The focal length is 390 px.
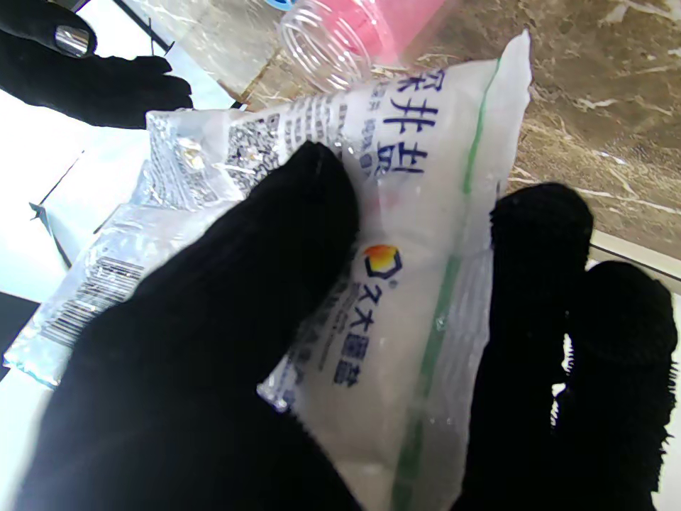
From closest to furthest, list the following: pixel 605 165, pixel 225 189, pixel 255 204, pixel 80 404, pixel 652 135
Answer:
1. pixel 80 404
2. pixel 255 204
3. pixel 225 189
4. pixel 652 135
5. pixel 605 165

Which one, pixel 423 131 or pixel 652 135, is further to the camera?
pixel 652 135

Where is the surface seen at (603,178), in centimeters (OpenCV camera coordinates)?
(24.4, -7.1, 33.9)

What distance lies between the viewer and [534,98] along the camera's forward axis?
31.0 cm

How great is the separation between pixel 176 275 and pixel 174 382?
2.0 centimetres

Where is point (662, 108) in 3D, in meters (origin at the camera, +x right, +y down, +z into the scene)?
(0.214, -0.098, 0.238)

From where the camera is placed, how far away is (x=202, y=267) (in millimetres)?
74

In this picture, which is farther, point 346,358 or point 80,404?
point 346,358

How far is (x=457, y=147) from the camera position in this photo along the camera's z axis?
0.094m

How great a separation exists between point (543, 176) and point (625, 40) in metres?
0.194

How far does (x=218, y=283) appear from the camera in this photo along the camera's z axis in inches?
2.85

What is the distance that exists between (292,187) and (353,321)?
0.114ft

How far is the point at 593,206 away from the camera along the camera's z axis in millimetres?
387

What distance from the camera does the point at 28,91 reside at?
265mm

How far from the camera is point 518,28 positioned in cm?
26.3

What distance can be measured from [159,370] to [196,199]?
0.321 feet

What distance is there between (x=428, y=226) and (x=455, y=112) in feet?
0.097

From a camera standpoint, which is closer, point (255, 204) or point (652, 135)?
point (255, 204)

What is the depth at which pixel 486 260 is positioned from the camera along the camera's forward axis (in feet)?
0.301

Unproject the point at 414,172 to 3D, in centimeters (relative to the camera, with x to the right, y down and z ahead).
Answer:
(1.9, -2.1, 9.7)

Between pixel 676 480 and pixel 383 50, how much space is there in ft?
1.597

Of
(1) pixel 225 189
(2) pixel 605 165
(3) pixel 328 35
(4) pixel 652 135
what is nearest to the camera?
(1) pixel 225 189

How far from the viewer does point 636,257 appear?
0.424m
